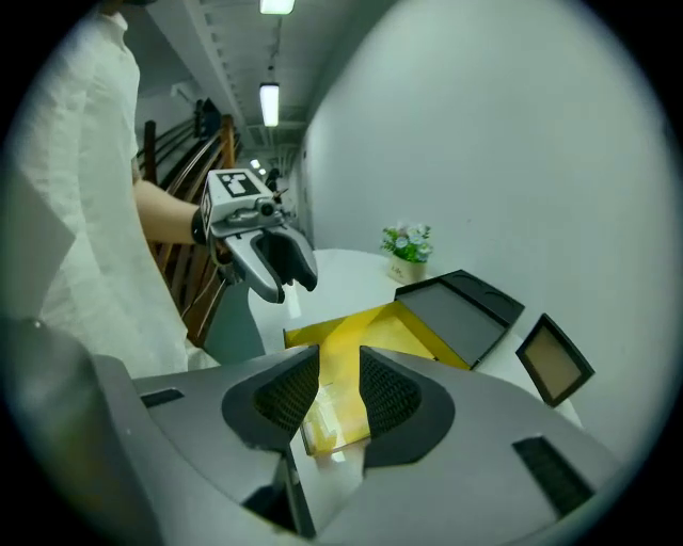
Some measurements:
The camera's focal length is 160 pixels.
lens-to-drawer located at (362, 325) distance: 0.328 meters
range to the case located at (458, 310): 0.282 meters
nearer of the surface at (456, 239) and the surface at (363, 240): The surface at (456, 239)
